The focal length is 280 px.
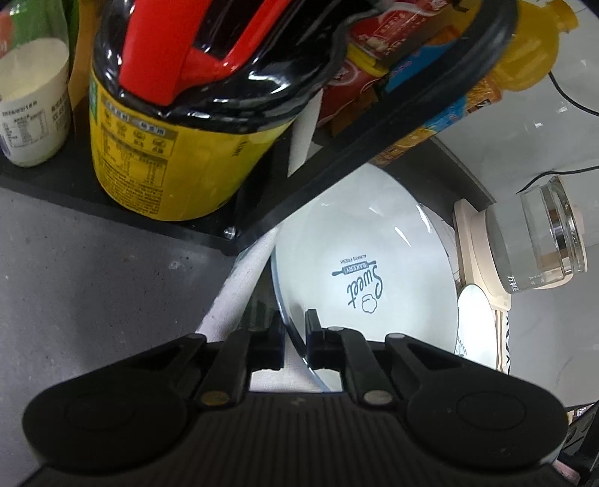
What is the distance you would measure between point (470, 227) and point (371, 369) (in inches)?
14.67

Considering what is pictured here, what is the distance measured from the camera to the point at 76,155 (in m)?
0.117

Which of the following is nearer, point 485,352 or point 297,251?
point 297,251

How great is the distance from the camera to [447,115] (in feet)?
0.606

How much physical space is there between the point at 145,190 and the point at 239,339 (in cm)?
7.2

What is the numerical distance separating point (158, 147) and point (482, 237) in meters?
0.397

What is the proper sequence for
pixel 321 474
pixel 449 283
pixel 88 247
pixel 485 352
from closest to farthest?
pixel 321 474, pixel 88 247, pixel 449 283, pixel 485 352

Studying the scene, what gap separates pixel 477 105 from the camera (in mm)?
167

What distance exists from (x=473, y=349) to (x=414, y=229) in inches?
8.79

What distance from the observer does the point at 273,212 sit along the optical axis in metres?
0.119

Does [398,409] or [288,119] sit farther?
[288,119]

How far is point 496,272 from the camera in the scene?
0.313m

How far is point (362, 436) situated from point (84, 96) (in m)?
0.182

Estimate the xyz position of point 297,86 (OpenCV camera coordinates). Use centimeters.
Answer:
(0.0, -5.3, 8.0)

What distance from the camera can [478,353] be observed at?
0.310 meters

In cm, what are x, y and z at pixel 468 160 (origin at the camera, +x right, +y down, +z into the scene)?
(26.7, -13.8, 35.8)

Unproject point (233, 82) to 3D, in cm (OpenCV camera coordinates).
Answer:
(-1.9, -5.1, 7.2)

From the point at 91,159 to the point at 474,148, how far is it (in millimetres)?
444

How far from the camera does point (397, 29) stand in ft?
0.477

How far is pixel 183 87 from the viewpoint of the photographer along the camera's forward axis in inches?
2.59

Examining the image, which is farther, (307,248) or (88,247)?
(307,248)

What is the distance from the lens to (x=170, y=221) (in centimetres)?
13.4

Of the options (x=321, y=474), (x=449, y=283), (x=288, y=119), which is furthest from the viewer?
(x=449, y=283)
